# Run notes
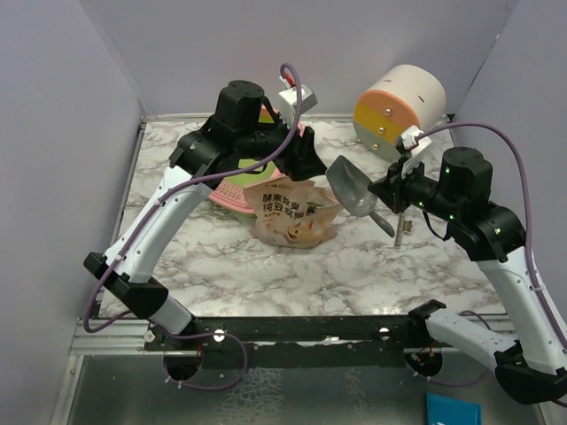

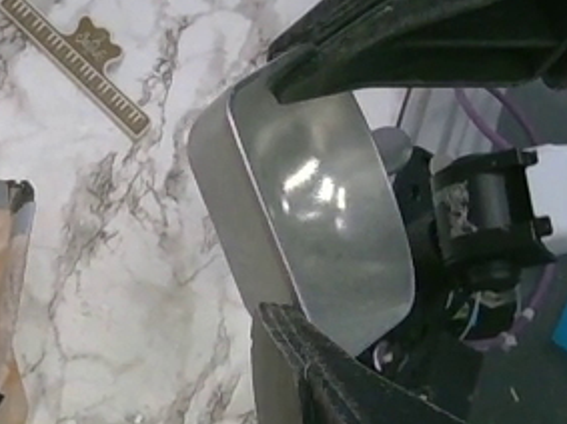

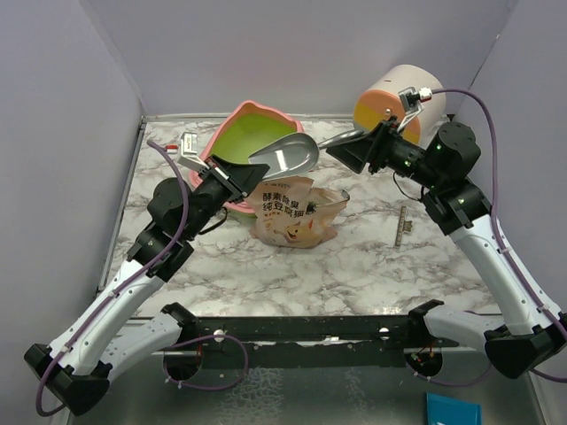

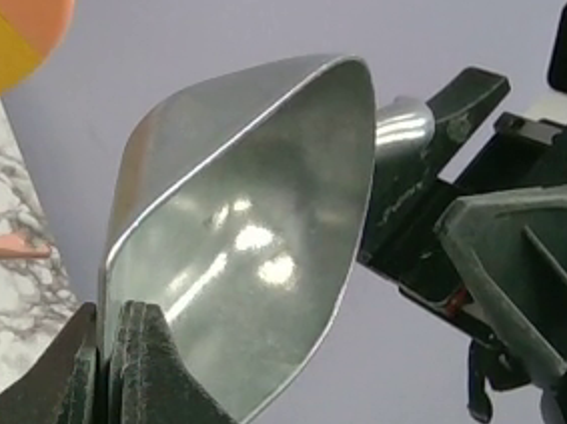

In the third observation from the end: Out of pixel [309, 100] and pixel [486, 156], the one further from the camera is pixel [486, 156].
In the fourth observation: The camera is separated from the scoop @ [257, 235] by 21.9 cm.
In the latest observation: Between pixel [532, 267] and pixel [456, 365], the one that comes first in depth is pixel [532, 267].
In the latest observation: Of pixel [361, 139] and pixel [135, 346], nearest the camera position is pixel [135, 346].
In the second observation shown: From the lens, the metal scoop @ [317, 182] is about 24.5 cm away.
